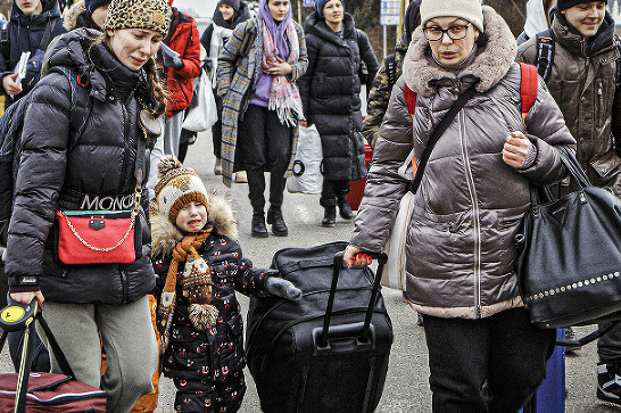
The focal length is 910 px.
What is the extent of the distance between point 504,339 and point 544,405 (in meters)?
0.95

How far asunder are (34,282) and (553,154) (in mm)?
1939

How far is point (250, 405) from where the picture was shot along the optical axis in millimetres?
4739

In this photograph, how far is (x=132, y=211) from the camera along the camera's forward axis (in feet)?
11.6

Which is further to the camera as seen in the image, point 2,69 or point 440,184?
point 2,69

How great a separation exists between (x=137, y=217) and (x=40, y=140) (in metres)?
0.51

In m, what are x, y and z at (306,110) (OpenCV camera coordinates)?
(-0.04, -0.97, 9.25)

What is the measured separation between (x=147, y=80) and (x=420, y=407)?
2.22 metres

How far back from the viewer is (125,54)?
3.47 metres

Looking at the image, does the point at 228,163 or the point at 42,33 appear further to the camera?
the point at 228,163

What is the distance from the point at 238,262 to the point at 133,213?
0.71 m

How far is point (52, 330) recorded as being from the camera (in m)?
3.44

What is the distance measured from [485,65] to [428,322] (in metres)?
0.99

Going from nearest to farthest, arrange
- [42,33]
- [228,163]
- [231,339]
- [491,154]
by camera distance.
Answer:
[491,154]
[231,339]
[42,33]
[228,163]

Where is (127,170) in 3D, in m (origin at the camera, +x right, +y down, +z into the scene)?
(-0.70, -0.14, 3.49)

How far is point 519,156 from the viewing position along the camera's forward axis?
3301 mm

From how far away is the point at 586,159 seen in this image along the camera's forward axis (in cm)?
446

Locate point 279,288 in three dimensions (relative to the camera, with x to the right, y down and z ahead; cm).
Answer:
(-13, 35, 390)

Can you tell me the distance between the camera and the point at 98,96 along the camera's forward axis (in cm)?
340

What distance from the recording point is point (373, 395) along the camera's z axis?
4.00 m

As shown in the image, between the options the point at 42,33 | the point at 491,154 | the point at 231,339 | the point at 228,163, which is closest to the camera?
the point at 491,154

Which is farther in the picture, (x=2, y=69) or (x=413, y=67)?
(x=2, y=69)

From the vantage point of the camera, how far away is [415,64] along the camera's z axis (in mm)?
3571
